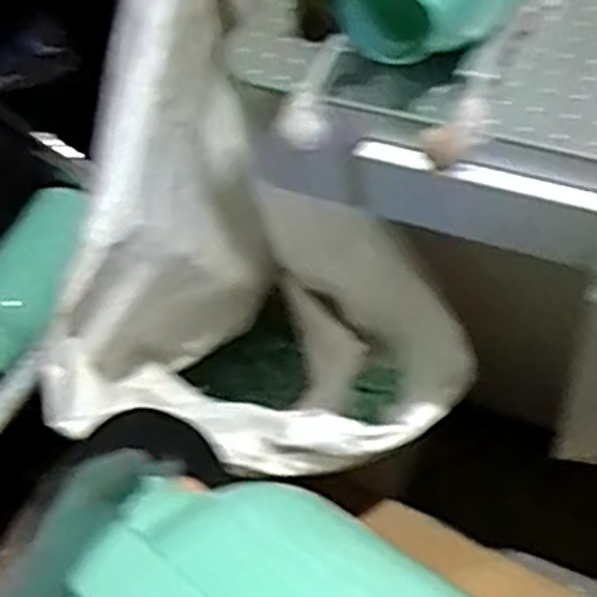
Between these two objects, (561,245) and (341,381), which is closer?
(561,245)

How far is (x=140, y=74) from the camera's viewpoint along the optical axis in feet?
3.019

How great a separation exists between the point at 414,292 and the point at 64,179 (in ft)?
1.561

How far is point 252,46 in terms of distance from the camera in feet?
2.344

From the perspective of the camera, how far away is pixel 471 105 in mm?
584

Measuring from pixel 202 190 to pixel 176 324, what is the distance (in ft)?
0.579

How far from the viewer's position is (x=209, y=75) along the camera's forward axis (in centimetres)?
100.7

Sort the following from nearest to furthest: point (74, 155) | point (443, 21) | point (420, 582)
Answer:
1. point (420, 582)
2. point (443, 21)
3. point (74, 155)

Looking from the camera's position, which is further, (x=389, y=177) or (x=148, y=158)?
(x=148, y=158)

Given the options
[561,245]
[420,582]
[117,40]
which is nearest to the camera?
[420,582]

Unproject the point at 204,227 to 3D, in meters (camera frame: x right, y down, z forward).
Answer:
(-0.122, -0.092, 1.092)

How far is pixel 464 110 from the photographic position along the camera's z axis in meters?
0.582

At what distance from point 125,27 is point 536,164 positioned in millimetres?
524

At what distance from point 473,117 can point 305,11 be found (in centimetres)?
17.9

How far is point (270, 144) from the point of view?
24.59 inches

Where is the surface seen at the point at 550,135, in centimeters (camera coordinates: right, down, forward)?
(17.9, -11.6, 57.6)

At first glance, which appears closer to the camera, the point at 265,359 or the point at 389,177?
the point at 389,177

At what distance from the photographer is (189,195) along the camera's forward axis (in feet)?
3.404

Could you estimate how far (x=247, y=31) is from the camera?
730 mm

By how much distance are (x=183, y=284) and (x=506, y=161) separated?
0.537m

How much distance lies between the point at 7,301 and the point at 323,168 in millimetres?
494

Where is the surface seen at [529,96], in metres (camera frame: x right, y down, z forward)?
(0.174, -0.152, 0.610)

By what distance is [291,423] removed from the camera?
865 mm
